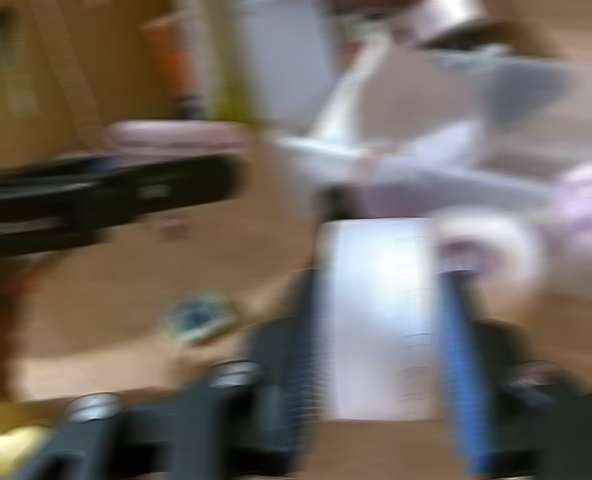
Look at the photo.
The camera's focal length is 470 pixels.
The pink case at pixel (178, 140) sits 19 cm from the camera.
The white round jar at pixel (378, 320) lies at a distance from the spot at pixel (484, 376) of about 4 cm.
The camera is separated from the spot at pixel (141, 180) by 16 cm.
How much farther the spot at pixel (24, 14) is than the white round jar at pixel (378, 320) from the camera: 25 cm.
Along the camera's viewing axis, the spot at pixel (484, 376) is 8 cm out.
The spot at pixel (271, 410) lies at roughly 8 cm from the camera.
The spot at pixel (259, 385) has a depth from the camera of 8 cm.
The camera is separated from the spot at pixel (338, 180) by 29 cm.
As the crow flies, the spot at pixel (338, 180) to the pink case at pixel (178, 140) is 12 cm.
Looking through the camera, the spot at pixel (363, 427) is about 21 cm away.
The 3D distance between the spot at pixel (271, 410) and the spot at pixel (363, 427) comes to 15 cm.
